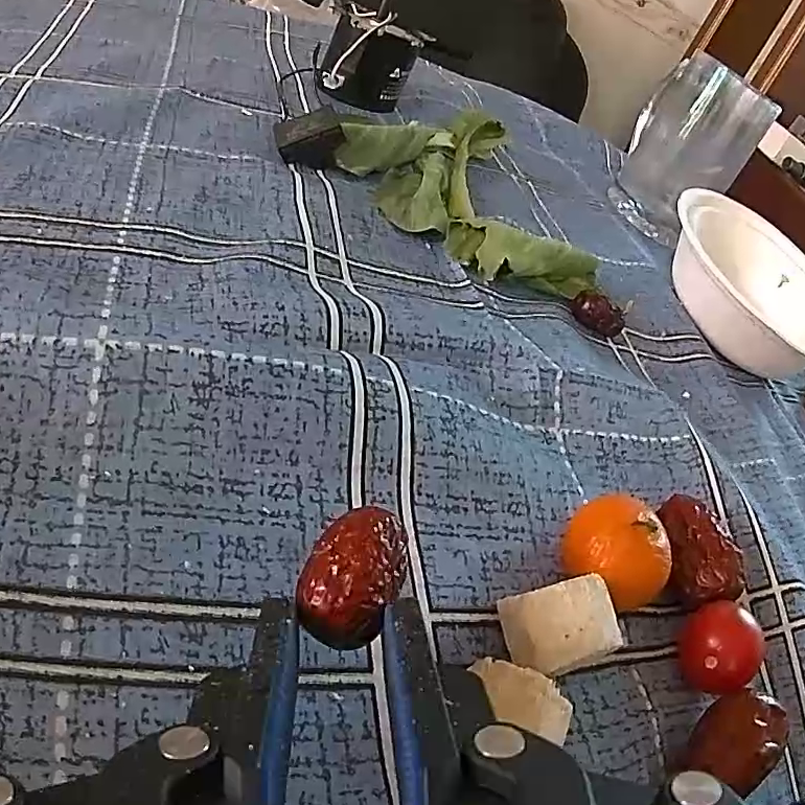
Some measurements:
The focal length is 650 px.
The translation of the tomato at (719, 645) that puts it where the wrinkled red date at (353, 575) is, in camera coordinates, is 11 cm left, 3 cm up and 4 cm back.
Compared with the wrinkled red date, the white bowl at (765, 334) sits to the right in the photo.
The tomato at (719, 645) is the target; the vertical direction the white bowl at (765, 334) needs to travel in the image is down.
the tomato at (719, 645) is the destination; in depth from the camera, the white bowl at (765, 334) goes closer
